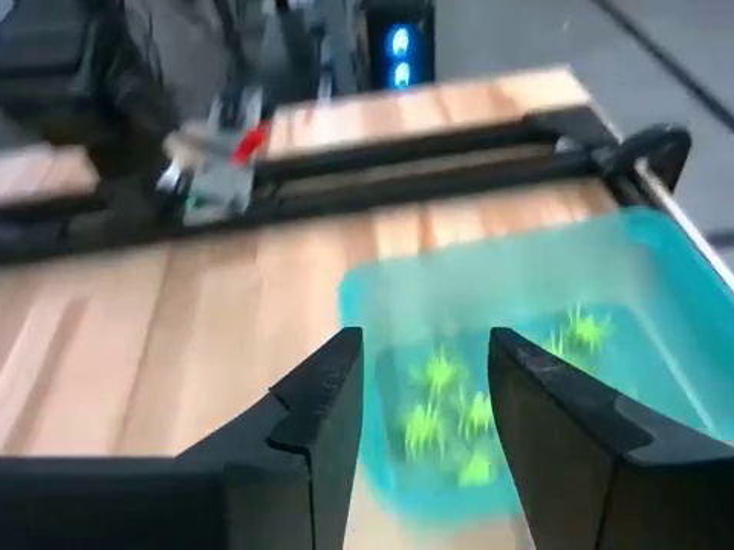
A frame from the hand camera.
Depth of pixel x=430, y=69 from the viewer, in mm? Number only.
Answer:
1727
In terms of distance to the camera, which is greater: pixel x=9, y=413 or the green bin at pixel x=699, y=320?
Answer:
pixel x=9, y=413
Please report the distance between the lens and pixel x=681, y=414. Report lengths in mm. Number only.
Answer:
251
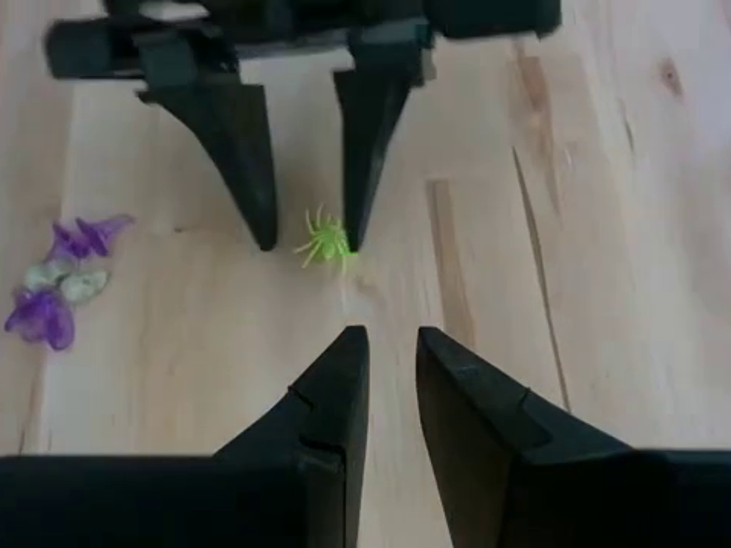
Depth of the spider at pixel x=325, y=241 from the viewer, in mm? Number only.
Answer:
224
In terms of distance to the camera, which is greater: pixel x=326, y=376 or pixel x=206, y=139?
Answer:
pixel x=206, y=139
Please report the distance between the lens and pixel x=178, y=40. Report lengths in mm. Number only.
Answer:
171
